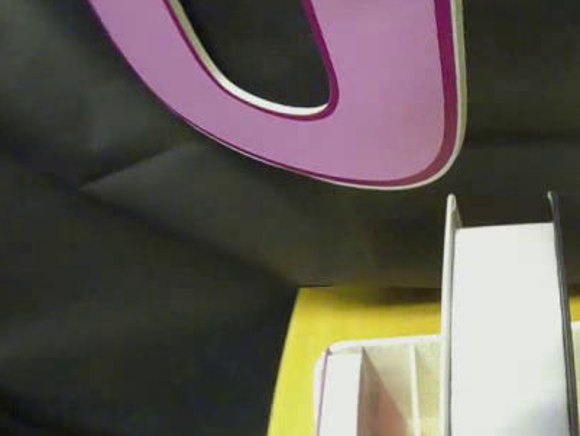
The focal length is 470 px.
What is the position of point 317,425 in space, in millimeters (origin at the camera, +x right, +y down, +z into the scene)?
(8, 160, 298)

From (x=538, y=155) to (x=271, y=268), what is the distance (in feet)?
1.001

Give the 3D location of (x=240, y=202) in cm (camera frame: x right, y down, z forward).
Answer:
(-4.6, -1.7, 42.6)

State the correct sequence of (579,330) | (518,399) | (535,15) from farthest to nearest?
1. (579,330)
2. (535,15)
3. (518,399)

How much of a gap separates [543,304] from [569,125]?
0.214m

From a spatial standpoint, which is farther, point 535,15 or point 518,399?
point 535,15

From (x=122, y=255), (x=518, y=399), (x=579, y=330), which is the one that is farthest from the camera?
(x=122, y=255)

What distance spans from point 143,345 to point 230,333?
123 mm

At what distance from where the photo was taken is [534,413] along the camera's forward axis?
0.328ft

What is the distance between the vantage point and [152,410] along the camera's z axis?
1.984ft

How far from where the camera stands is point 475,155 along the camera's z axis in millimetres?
315

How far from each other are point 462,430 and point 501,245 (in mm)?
69

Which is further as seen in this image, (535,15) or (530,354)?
(535,15)

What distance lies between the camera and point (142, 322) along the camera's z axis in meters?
0.559

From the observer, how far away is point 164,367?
1.963ft

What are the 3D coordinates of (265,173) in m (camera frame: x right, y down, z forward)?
(-0.022, -0.042, 0.393)

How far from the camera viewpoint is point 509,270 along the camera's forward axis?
0.430 feet

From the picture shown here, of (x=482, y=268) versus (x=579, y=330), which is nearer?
(x=482, y=268)

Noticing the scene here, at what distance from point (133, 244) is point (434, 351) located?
34.1 centimetres

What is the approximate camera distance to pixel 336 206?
406 mm

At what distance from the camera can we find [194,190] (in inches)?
16.66

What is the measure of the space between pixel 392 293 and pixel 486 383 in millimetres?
508

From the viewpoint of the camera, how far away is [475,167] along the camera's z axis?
32.7 cm
